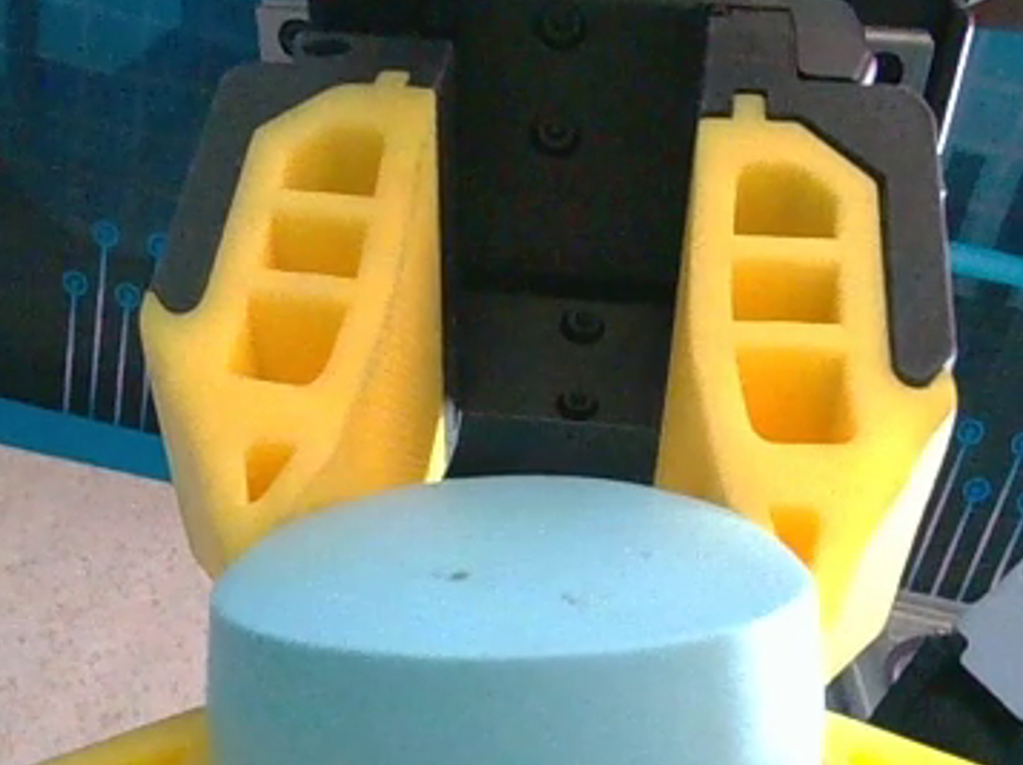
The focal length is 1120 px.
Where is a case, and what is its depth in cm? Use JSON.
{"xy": [514, 752], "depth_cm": 6.1}
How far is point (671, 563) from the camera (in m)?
0.077
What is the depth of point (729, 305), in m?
0.109
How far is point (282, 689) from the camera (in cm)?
6.5
